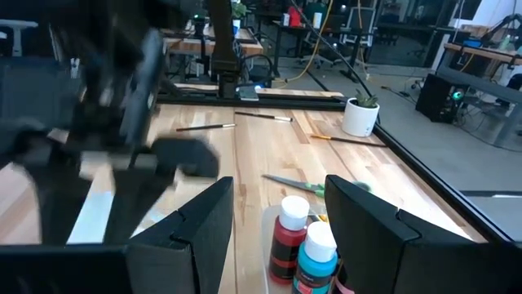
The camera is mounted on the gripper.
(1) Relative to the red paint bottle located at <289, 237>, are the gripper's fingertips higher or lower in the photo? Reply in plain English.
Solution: In the photo, the gripper's fingertips appear higher than the red paint bottle located at <289, 237>.
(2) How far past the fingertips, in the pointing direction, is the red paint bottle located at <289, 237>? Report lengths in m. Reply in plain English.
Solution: The approach-axis offset between the TCP and the red paint bottle located at <289, 237> is 0.105 meters.
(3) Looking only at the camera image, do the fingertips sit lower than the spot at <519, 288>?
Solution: No.
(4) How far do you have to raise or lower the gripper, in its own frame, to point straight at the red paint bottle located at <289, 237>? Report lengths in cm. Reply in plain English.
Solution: For the arm to point straight at the red paint bottle located at <289, 237>, its up/down shift in the tool frame is 11.1 centimeters down.
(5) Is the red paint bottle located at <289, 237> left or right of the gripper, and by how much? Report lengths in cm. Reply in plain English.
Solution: Relative to the jaws, the side-to-side position of the red paint bottle located at <289, 237> is 1.6 centimeters to the right.
